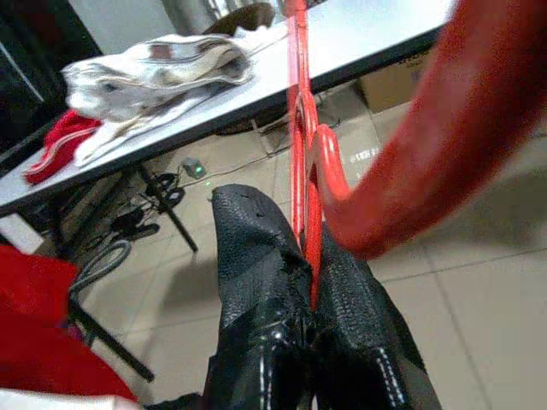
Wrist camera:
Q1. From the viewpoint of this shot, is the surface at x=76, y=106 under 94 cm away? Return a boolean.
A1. True

